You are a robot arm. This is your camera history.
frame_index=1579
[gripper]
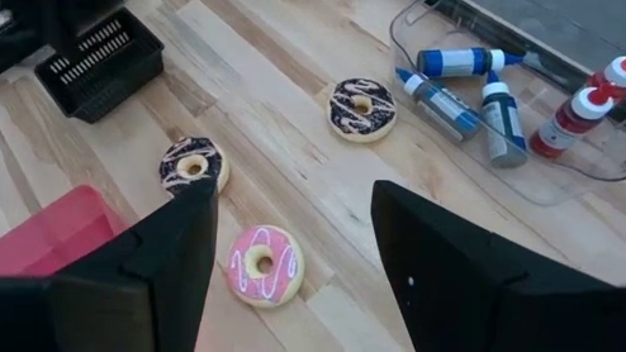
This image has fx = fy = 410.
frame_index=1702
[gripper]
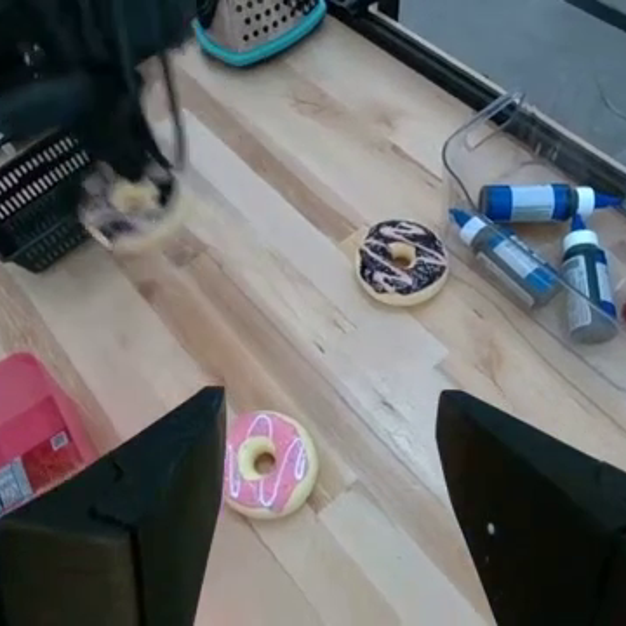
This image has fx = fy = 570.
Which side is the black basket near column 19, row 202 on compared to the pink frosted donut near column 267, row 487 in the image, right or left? Left.
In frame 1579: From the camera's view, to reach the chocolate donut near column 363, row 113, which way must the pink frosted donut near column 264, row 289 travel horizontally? Right.
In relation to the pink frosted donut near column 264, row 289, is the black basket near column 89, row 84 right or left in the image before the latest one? Left.
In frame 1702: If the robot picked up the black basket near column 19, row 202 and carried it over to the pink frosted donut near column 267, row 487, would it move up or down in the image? Down.
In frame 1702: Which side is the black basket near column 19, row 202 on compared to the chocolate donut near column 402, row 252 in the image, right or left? Left.
